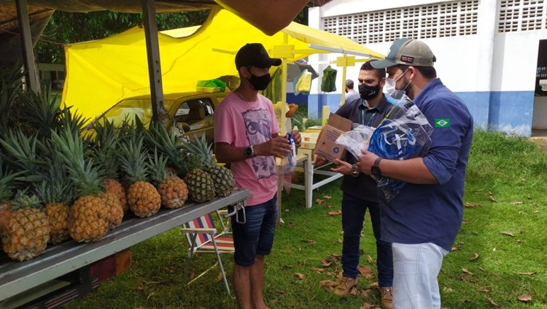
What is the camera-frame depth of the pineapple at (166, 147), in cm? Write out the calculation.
Opposite edges: (147, 130), (186, 171)
Physical size parallel to the image plane ≈ 36.7 cm
Size in the image = √((186 - 147)² + (171 - 130)²) = 57 px
Focal length ≈ 390 px
Depth = focal length × physical size / size in the image = 390 × 36.7 / 57 = 251.1 cm
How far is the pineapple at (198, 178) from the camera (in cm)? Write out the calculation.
Opposite edges: (190, 152), (205, 202)
Physical size parallel to the image plane ≈ 31.0 cm
Size in the image = √((205 - 190)² + (202 - 152)²) = 52 px
Depth = focal length × physical size / size in the image = 390 × 31.0 / 52 = 232.5 cm
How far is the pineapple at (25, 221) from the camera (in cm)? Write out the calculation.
Opposite edges: (23, 190), (23, 261)
Physical size parallel to the image plane ≈ 29.6 cm
Size in the image = 261 - 190 = 71 px
Depth = focal length × physical size / size in the image = 390 × 29.6 / 71 = 162.6 cm
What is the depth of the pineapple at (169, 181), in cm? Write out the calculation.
Opposite edges: (155, 148), (179, 207)
Physical size parallel to the image plane ≈ 36.8 cm
Size in the image = √((179 - 155)² + (207 - 148)²) = 64 px
Depth = focal length × physical size / size in the image = 390 × 36.8 / 64 = 224.2 cm
